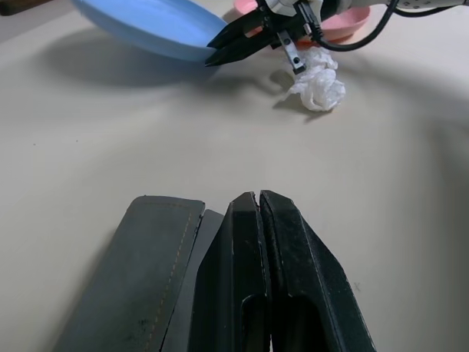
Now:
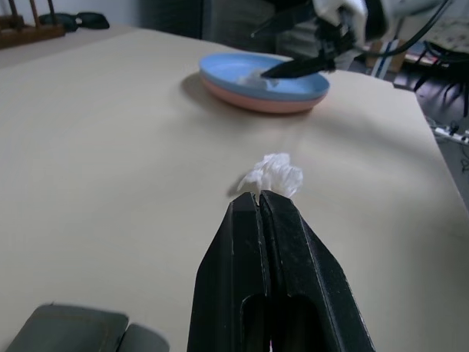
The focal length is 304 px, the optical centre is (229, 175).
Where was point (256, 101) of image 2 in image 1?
hidden
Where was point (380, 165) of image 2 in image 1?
[437, 79]
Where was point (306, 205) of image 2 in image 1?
[352, 122]
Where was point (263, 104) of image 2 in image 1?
hidden
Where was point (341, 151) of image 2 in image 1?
[392, 67]
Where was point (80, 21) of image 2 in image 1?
out of view
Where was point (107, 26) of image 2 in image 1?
out of view
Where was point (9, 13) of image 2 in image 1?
out of view
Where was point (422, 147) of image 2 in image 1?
out of view
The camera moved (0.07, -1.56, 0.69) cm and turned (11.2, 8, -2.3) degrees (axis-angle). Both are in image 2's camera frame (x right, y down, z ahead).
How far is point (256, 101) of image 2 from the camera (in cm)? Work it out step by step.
Match in image 1: hidden, so can't triangulate
Estimated depth ≈ 37.7 cm
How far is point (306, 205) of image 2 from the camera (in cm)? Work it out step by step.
Match in image 1: (352, 122)
Lens distortion: small
With the camera's turn undone = (352, 122) rotated by (-11.2, -8, 2.3) degrees = (304, 187)
Parallax in y = 187 - 205 = -18 px
Pixels from centre = 187 - 175 = 12 px
Depth = (focal length * move down - pixels from centre * move ahead) / parallax = (304 * (-1.56) - 12 * 0.69) / (-18) = (-474.24 - 8.28) / (-18) = -482.52 / (-18) = 26.8 cm
